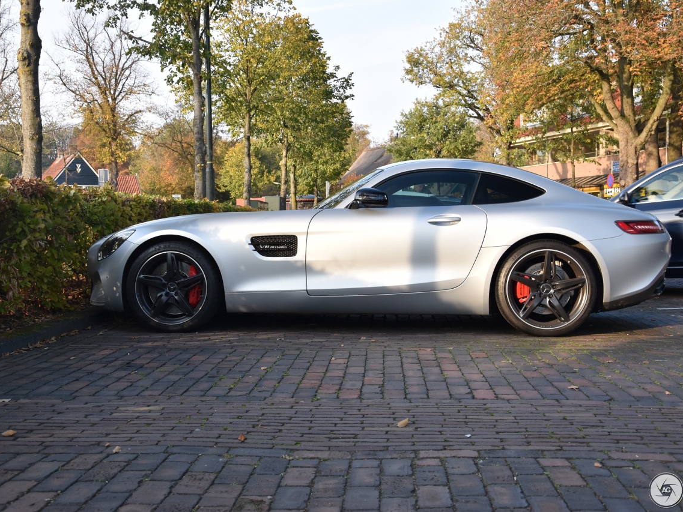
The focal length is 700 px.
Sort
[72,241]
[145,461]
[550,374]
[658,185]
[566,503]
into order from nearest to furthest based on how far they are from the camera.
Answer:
[566,503] → [145,461] → [550,374] → [72,241] → [658,185]

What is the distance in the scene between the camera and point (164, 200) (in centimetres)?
1061

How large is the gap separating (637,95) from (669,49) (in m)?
9.19

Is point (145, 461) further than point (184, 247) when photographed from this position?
No

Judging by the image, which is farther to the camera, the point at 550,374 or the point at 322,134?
the point at 322,134

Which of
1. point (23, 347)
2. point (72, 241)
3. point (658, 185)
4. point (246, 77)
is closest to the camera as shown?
point (23, 347)

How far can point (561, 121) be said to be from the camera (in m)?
45.7

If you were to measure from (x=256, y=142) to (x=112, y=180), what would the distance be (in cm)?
1126

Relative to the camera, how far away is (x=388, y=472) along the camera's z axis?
2796 mm

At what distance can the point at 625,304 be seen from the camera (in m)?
5.64

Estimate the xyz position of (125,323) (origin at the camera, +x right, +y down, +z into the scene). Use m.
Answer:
(-2.01, 0.63, 6.61)

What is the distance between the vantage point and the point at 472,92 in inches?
1827

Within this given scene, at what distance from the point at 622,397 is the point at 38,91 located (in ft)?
30.6

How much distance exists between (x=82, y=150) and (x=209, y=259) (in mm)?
45279

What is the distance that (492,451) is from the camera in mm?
3017

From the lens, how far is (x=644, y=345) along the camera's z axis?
535 centimetres

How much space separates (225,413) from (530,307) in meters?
2.94

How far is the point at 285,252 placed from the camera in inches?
230

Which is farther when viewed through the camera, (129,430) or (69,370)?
(69,370)

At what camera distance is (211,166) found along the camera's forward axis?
1883cm

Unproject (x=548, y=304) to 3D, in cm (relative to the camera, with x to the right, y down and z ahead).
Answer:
(166, 39, 564)

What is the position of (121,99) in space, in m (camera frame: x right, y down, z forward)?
(-14.13, -10.04, 45.52)

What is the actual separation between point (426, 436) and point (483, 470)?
1.57ft
